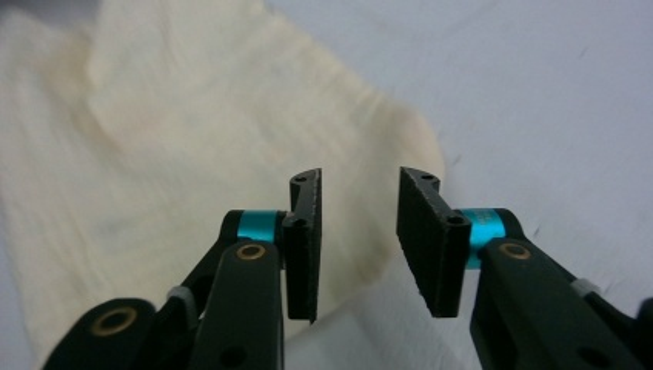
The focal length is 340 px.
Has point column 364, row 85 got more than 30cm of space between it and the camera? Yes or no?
No

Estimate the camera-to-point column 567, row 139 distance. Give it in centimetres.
Approx. 14.2cm

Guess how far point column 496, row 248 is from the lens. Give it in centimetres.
Approx. 6.7cm

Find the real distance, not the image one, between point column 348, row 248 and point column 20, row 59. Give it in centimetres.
Approx. 26.7cm

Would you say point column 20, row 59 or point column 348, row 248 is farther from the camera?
Point column 20, row 59

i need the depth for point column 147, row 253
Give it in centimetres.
Approx. 15.0cm

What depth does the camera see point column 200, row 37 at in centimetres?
Approx. 21.1cm

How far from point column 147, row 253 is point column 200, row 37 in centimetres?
Approx. 13.8cm

